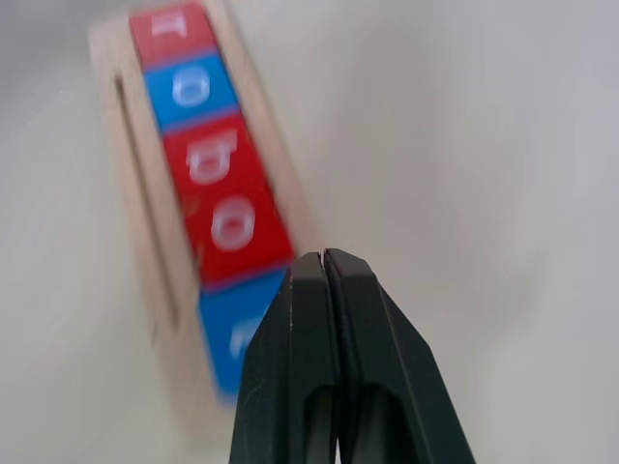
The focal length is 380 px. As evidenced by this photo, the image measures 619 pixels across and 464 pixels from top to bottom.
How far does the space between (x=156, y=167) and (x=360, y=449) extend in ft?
0.404

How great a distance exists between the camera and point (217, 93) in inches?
6.13

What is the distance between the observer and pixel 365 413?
0.060 metres

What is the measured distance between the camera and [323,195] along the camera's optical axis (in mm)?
142

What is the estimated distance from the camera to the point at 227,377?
0.117 metres

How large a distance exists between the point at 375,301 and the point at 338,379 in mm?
17

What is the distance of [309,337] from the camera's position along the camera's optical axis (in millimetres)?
64

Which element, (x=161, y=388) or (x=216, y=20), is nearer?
(x=161, y=388)

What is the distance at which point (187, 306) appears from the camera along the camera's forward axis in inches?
5.06

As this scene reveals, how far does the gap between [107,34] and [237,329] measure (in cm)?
15.0

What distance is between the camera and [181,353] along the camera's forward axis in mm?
124

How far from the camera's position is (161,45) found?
16.6 cm

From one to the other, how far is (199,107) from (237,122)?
0.057 ft

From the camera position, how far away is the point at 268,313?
7.3cm

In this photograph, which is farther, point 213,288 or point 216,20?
point 216,20

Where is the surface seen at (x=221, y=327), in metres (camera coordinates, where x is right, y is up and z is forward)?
(-0.027, -0.031, 0.122)

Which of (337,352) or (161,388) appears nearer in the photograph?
(337,352)

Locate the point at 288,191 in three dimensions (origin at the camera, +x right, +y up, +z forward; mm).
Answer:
(-6, 15, 143)

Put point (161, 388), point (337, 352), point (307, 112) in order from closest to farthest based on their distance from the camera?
point (337, 352) < point (161, 388) < point (307, 112)

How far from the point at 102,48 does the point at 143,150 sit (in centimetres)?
6.1

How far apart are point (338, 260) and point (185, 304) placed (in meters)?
0.067

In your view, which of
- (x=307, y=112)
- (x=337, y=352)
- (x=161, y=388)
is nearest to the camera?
(x=337, y=352)

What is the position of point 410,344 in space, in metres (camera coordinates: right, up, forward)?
(0.018, -0.019, 0.065)
